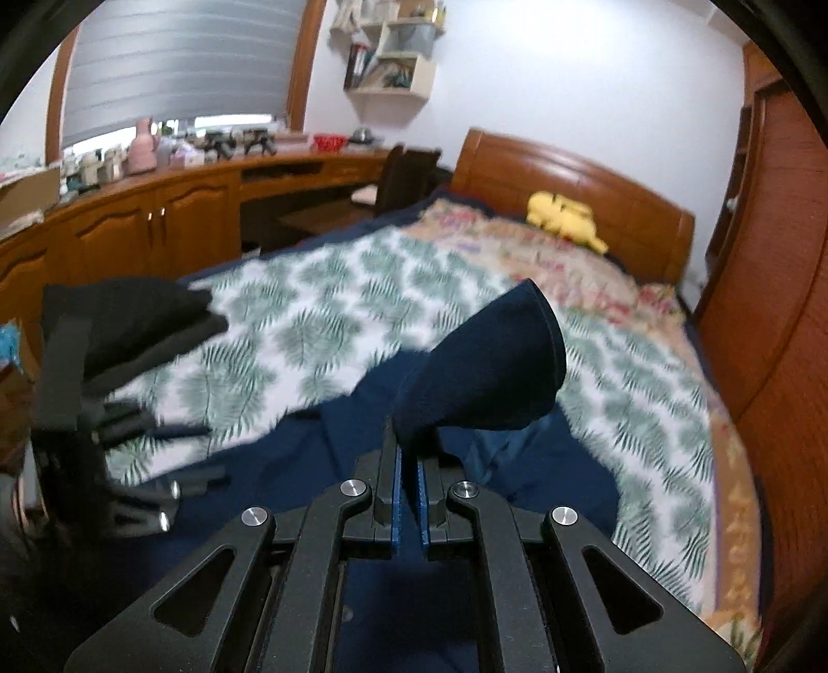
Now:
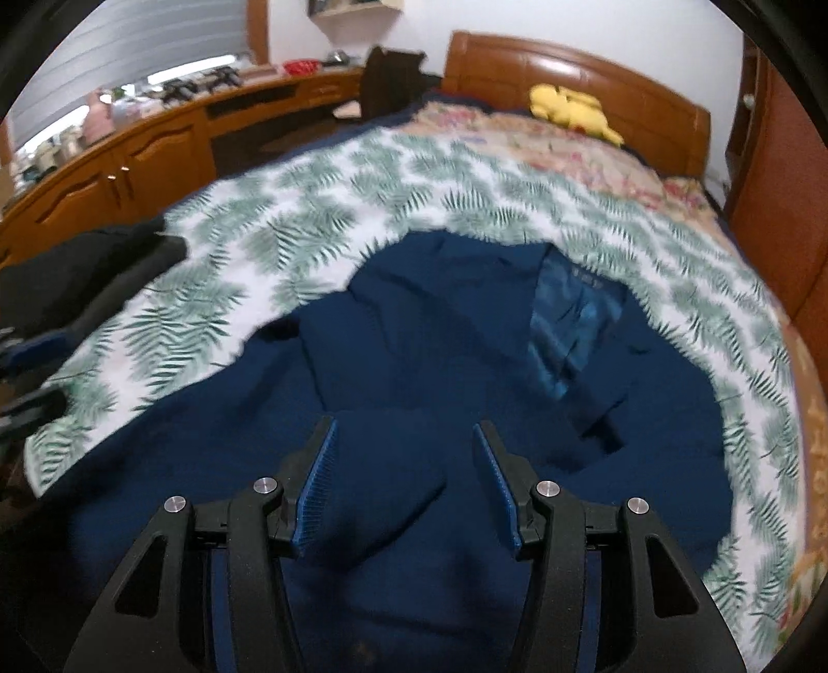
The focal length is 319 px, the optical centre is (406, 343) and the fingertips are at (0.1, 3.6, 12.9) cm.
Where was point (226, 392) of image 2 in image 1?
[269, 450]
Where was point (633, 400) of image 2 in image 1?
[542, 489]
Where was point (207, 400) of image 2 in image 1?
[255, 453]
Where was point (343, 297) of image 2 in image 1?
[350, 397]
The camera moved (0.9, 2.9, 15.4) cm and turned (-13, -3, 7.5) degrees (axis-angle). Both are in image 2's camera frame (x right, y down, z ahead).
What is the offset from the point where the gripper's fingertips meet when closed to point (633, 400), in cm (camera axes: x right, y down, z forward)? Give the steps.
Same point in image 1: (542, 489)
Lens distortion: too large to triangulate
Estimated depth: about 22.3 cm
Right of the camera: about 19.8 cm
Down from the camera: about 5.0 cm
Offset = (right, down, depth) - fingertips = (19.8, 5.0, 22.3) - (0.1, 3.6, 12.9) = (19.7, 1.4, 9.4) cm
Would the fingertips close on that exact spot? no
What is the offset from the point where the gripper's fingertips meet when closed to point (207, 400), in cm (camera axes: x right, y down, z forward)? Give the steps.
Same point in image 1: (255, 453)
Lens distortion: too large to triangulate
Estimated depth: about 21.3 cm
Right of the camera: about -15.7 cm
Down from the camera: about 4.5 cm
Offset = (right, down, depth) - fingertips = (-15.7, 4.5, 21.3) - (0.1, 3.6, 12.9) = (-15.8, 0.9, 8.4) cm
Would the fingertips close on that exact spot? no
